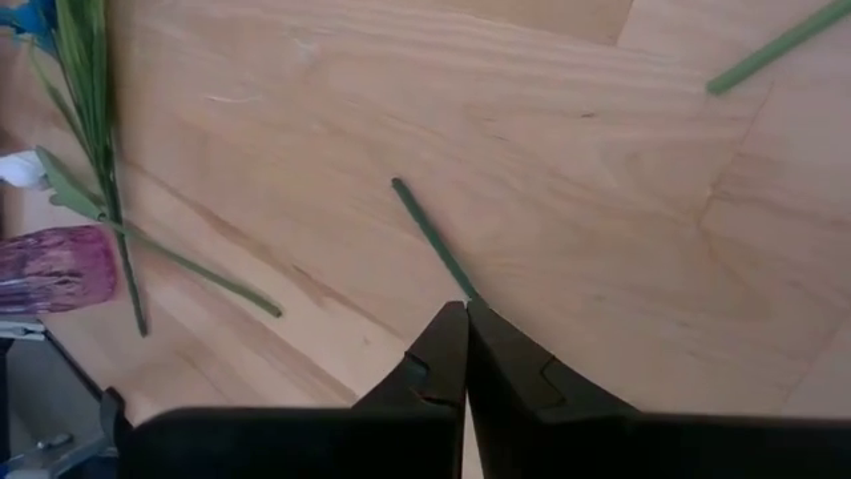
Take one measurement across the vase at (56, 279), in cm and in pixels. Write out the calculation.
Actual size: about 6.9 cm
Opposite edges: (53, 229), (59, 311)
Size in pixels = sqrt((59 - 53)^2 + (311 - 229)^2) = 82 px
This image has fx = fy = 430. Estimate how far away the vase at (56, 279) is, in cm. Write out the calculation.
Distance = focal length * actual size / size in pixels = 430 * 6.9 / 82 = 36.2 cm
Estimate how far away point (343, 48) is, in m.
0.20
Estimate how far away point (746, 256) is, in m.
0.14
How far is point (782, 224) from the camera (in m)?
0.13
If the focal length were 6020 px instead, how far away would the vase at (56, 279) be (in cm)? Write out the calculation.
Distance = focal length * actual size / size in pixels = 6020 * 6.9 / 82 = 506.6 cm
